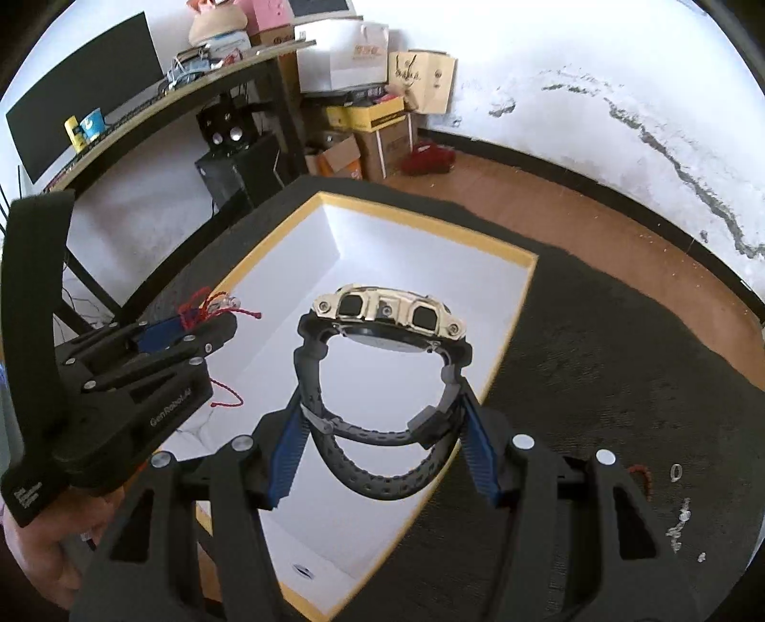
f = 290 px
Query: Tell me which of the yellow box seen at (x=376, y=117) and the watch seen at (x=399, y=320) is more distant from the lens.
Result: The yellow box.
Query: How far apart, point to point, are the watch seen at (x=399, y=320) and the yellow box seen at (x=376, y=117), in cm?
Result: 124.2 centimeters.
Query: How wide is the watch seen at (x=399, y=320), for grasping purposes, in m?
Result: 0.060 meters.
